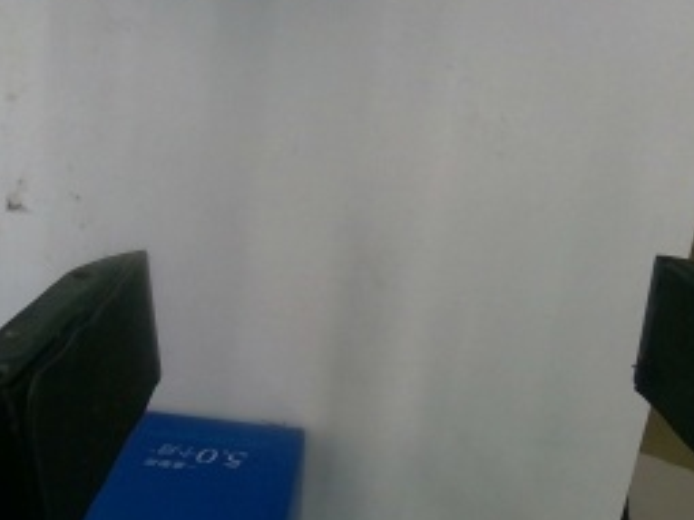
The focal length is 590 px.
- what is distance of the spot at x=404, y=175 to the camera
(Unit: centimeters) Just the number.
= 21.9
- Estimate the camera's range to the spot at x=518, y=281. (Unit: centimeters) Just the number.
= 22.8
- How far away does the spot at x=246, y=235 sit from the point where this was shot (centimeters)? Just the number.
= 22.5
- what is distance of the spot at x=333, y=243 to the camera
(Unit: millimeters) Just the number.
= 225
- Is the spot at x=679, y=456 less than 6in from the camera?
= No.
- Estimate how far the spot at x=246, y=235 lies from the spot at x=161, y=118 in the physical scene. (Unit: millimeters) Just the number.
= 53
